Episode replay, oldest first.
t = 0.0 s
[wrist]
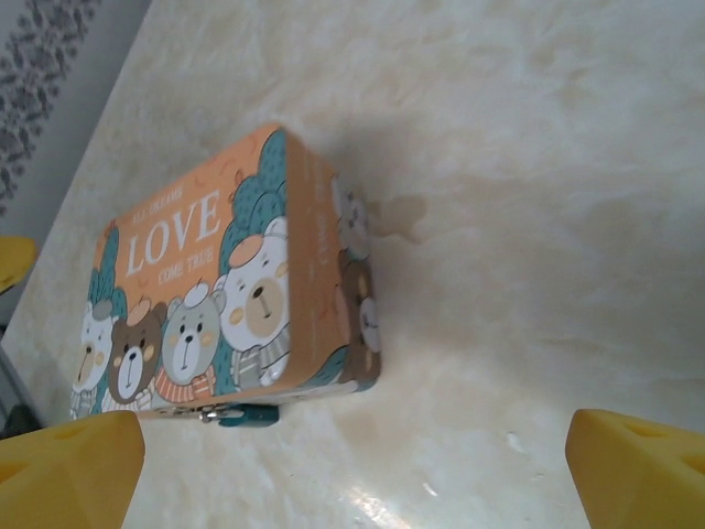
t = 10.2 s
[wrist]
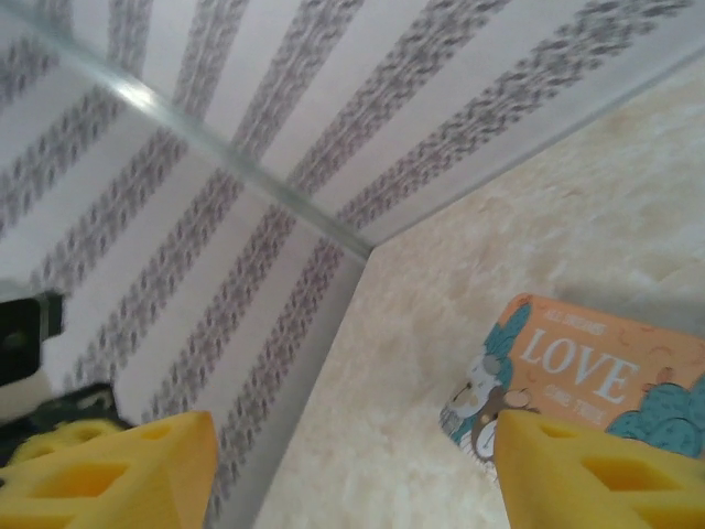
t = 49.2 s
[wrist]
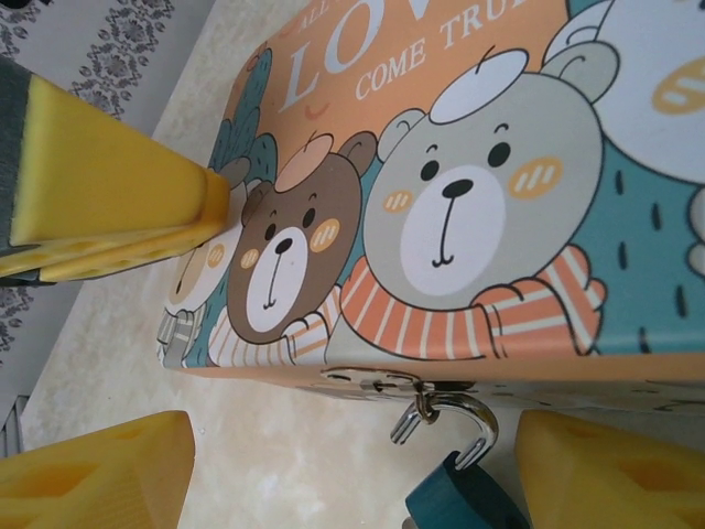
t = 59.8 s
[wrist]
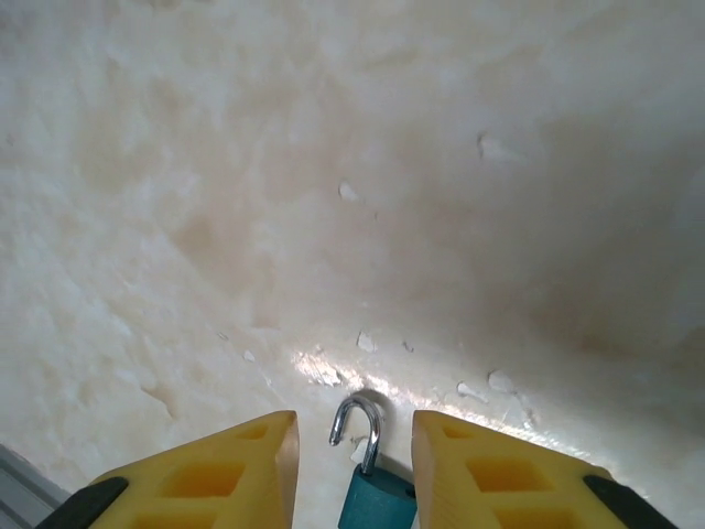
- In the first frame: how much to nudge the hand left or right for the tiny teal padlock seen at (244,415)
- left: 5.9 centimetres
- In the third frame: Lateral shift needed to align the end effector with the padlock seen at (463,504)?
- right: 2.6 centimetres
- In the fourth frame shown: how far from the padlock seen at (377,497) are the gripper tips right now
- 6.8 centimetres
